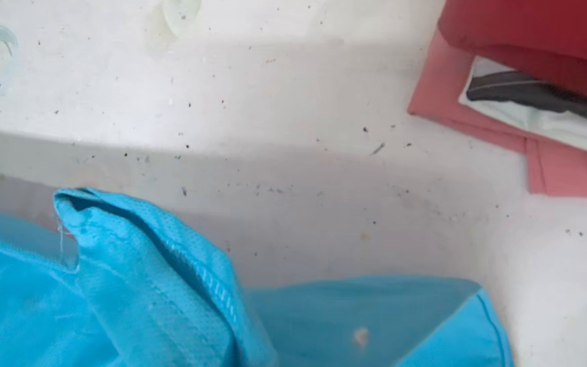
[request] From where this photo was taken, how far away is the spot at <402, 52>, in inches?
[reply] 11.5 inches from the camera.
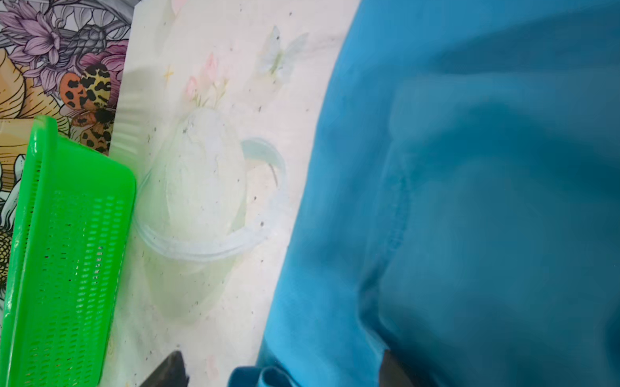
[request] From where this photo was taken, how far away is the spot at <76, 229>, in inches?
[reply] 10.5 inches from the camera.
